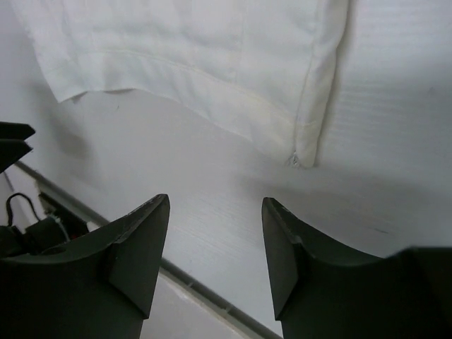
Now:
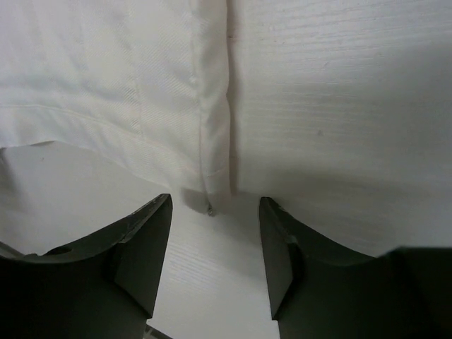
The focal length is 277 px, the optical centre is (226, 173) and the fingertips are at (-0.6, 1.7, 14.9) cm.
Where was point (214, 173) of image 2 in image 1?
[309, 124]
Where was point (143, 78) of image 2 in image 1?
[252, 24]
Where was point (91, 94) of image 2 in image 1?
[188, 40]
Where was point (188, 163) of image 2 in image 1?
[283, 113]
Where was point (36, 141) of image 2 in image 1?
[119, 87]
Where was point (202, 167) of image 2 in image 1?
[298, 117]
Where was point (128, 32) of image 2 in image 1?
out of view
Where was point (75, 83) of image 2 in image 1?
[173, 29]
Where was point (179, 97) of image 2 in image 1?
[289, 44]
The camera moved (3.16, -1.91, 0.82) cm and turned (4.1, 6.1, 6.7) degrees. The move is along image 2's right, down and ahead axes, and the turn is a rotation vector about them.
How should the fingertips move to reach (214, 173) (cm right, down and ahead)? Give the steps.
In image 1: (309, 124)
Lens distortion: small
With the camera's turn undone = (309, 124) rotated by (-4.1, -6.1, -6.7) degrees = (272, 138)
Shift in x = 272 - 214 = 58 px
Pixels from centre = 272 - 226 = 46 px
Depth = (focal length * move right - pixels from centre * move ahead) / shift = (277 * 3.16 - 46 * 0.82) / 58 = (875.32 - 37.72) / 58 = 837.6 / 58 = 14.4 cm
Right of the camera = (x - centre x) * depth / focal length = (214 - 226) * 14.4 / 277 = -0.6 cm
Down from the camera = (y - centre y) * depth / focal length = (173 - 173) * 14.4 / 277 = 0.0 cm
From the fingertips = (right, down, depth) - fingertips = (-0.6, 0.0, 14.4) - (-0.6, 1.7, 14.9) = (0.0, -1.7, -0.5) cm
Would the fingertips close on that exact spot? maybe
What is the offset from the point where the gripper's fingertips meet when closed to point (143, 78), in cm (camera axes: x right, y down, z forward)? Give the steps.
In image 1: (252, 24)
Lens distortion: small
With the camera's turn undone = (252, 24) rotated by (-4.1, -6.1, -6.7) degrees = (206, 49)
Shift in x = 206 - 143 = 63 px
Pixels from centre = 206 - 226 = -20 px
Depth = (focal length * move right - pixels from centre * move ahead) / shift = (277 * 3.16 - (-20) * 0.82) / 63 = (875.32 - (-16.4)) / 63 = 891.72 / 63 = 14.2 cm
Right of the camera = (x - centre x) * depth / focal length = (143 - 226) * 14.2 / 277 = -4.3 cm
Down from the camera = (y - centre y) * depth / focal length = (78 - 173) * 14.2 / 277 = -4.9 cm
From the fingertips = (right, down, depth) - fingertips = (-4.3, -4.9, 14.2) - (-0.6, 1.7, 14.9) = (-3.7, -6.6, -0.7) cm
Would the fingertips close on that exact spot? no
